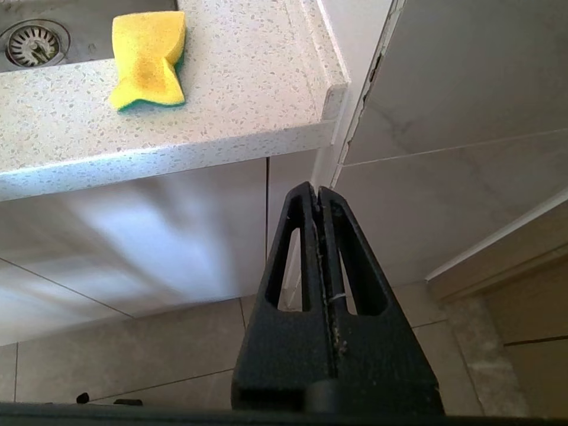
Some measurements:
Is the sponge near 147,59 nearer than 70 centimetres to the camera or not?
Yep

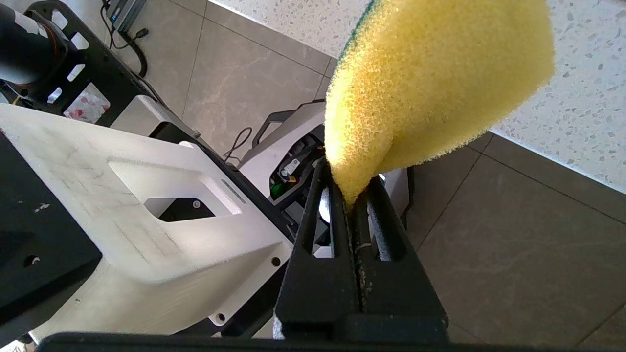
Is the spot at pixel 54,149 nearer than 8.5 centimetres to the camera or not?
Nope

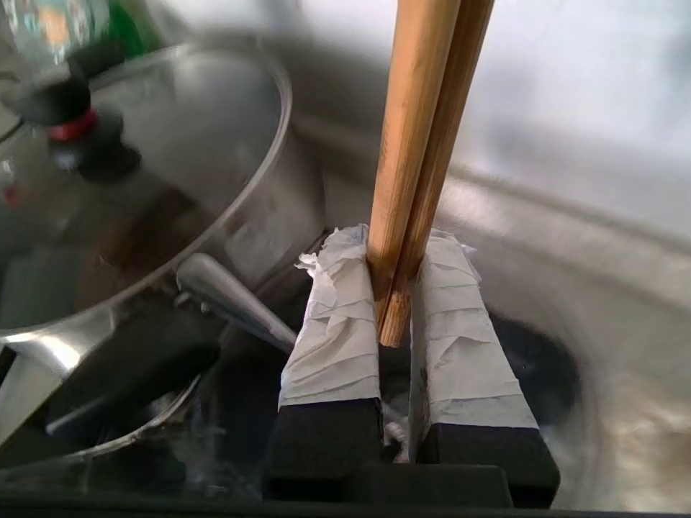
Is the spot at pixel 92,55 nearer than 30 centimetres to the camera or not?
Nope

